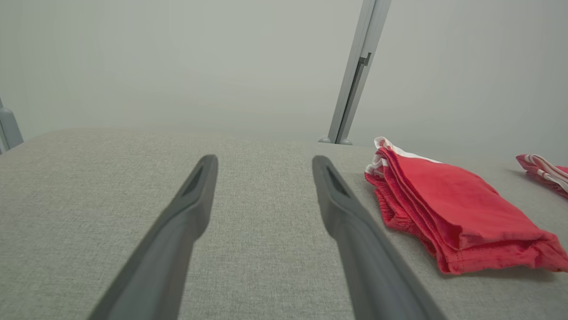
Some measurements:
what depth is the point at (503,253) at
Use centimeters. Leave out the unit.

23.7

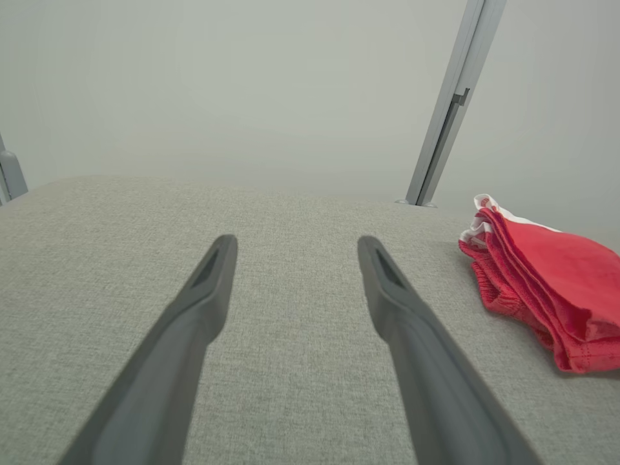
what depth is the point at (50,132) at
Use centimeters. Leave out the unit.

71.7

